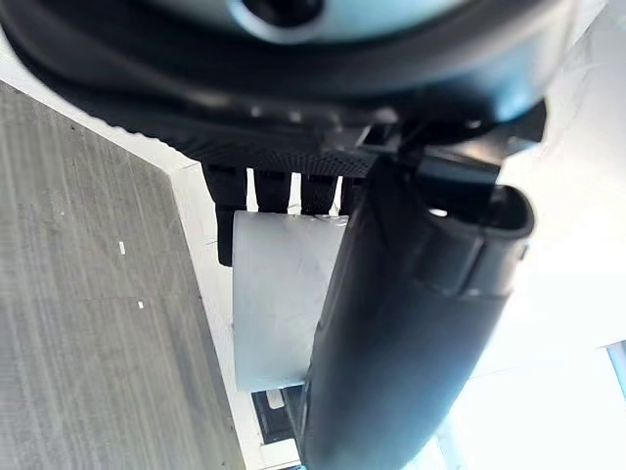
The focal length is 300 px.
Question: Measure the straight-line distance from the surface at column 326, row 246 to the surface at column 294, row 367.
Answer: ~1.8 inches

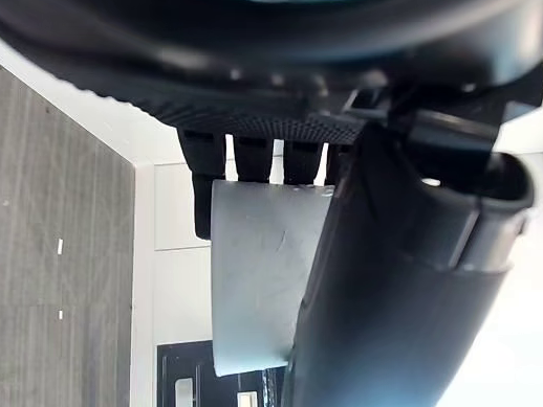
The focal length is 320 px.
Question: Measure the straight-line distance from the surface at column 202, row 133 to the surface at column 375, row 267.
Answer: ~2.7 inches

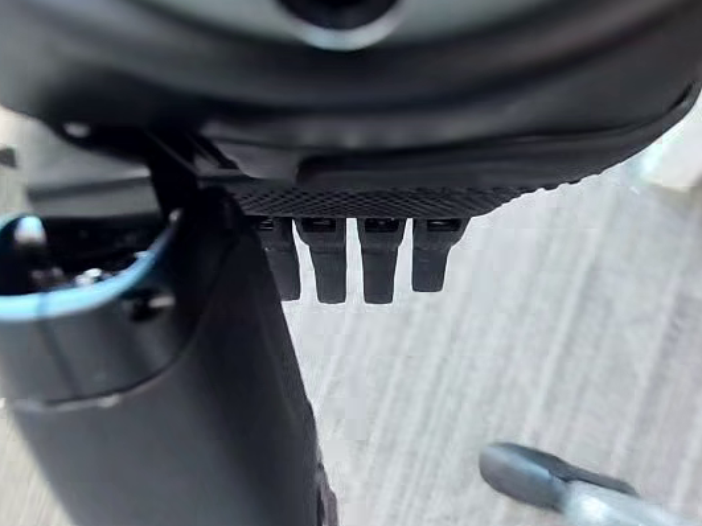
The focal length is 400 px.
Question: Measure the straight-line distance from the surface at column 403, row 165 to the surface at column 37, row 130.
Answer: ~2.2 inches

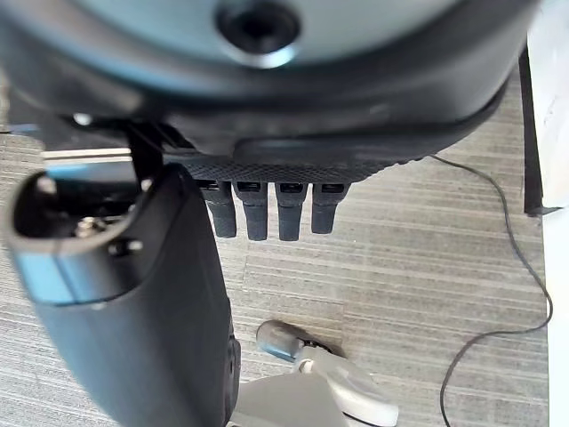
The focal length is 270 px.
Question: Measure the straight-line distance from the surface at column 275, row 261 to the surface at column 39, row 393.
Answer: ~27.1 inches

